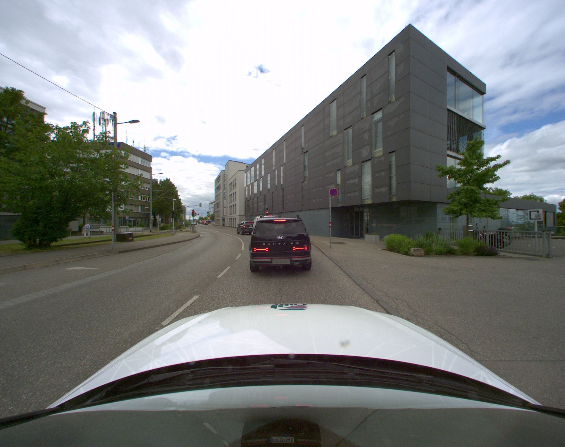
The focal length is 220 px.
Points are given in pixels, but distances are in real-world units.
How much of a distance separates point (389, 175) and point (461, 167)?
14.0 feet

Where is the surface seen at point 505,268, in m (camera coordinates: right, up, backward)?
(6.86, -1.36, -6.65)

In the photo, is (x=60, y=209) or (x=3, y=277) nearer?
(x=3, y=277)

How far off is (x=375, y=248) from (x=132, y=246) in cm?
1440

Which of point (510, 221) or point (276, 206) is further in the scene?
point (276, 206)

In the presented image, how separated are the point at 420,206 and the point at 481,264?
9.33 meters

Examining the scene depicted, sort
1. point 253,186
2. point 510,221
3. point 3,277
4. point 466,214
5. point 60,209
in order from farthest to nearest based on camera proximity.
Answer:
point 253,186, point 510,221, point 60,209, point 466,214, point 3,277

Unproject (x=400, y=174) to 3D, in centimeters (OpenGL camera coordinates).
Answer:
(739, 303, -1356)

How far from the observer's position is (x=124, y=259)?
9.93 meters

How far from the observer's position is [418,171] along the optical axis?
13297mm

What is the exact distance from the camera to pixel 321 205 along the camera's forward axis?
21617 millimetres

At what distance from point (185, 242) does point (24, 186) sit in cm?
1028

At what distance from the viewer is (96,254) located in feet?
33.6

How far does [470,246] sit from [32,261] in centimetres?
1733

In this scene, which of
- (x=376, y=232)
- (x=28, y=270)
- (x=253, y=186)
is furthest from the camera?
(x=253, y=186)

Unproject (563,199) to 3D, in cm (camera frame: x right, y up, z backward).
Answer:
(5720, 478, -4356)

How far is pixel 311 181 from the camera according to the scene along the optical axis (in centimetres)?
2343

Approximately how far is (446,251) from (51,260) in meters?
16.9

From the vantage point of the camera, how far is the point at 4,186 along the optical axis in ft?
29.5

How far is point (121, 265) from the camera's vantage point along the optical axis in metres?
8.63

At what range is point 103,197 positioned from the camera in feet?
37.4

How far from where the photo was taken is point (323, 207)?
69.9ft

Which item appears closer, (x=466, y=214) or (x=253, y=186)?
(x=466, y=214)
